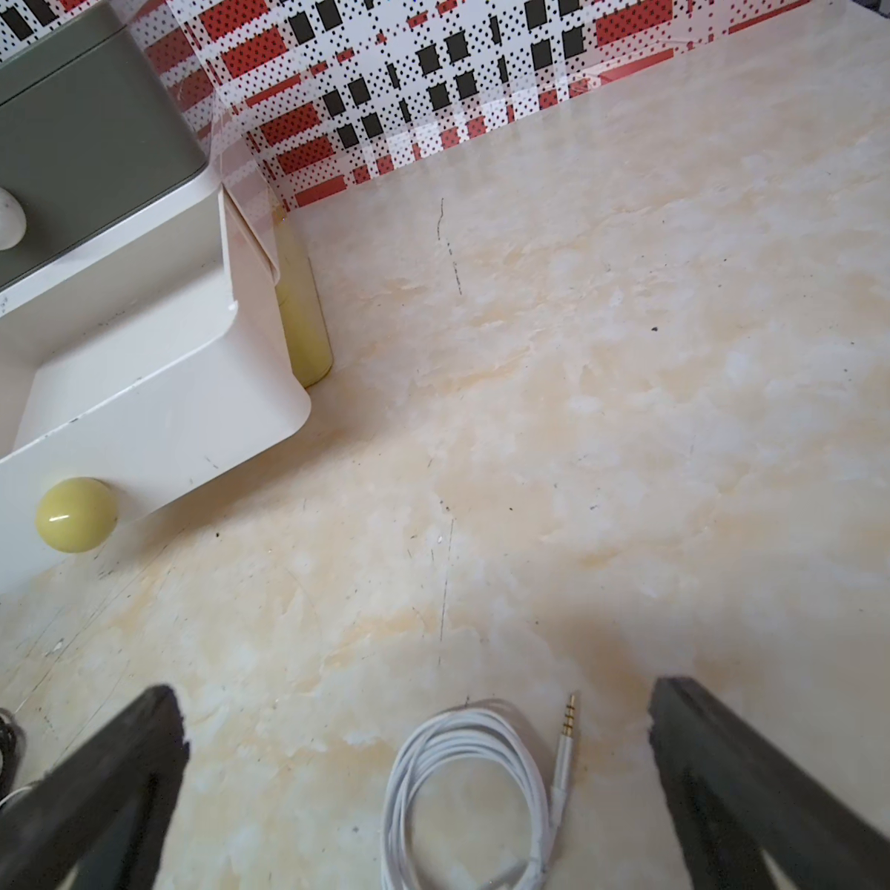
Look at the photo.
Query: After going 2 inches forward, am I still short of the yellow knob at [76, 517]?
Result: yes
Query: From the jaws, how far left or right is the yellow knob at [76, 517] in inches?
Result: left: 5.4 inches
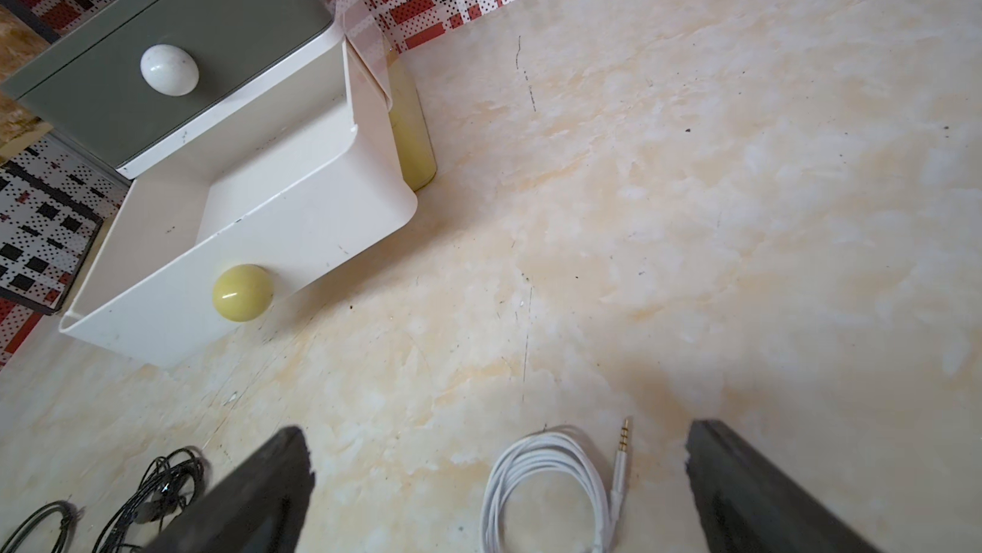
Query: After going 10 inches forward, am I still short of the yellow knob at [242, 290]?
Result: no
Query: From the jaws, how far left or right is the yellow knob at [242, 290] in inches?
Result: left: 5.4 inches
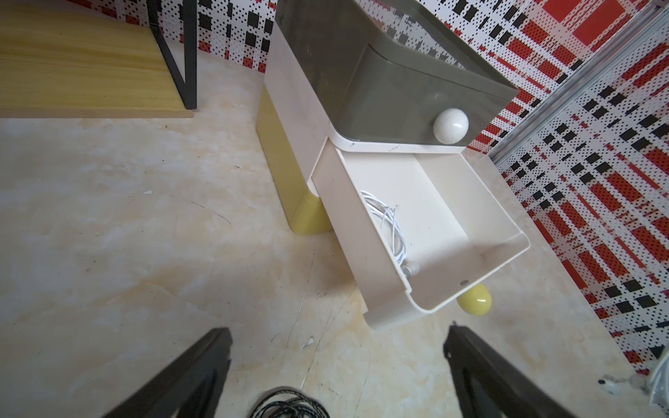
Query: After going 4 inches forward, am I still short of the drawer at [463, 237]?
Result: yes
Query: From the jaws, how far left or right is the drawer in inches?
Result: right: 6.4 inches
